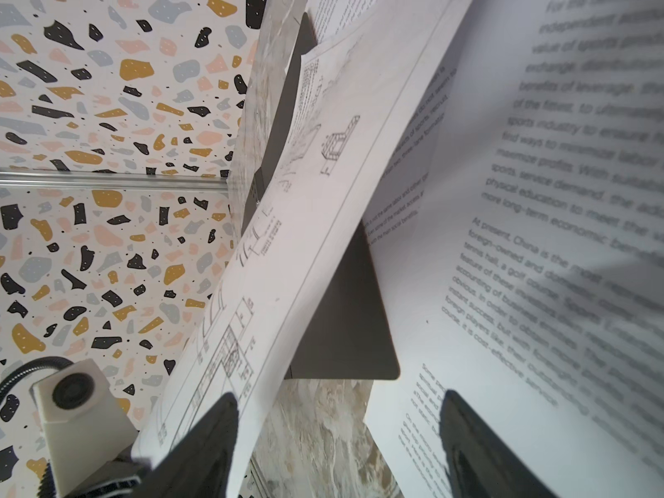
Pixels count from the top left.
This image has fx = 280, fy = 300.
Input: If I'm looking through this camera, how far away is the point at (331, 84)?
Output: 20.2cm.
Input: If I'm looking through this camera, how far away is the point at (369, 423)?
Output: 21.0cm.
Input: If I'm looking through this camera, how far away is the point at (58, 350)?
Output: 67.3cm.
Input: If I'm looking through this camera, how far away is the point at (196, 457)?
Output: 7.0cm.
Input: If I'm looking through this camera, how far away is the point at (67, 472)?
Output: 18.5cm.
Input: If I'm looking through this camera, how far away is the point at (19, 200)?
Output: 70.1cm.
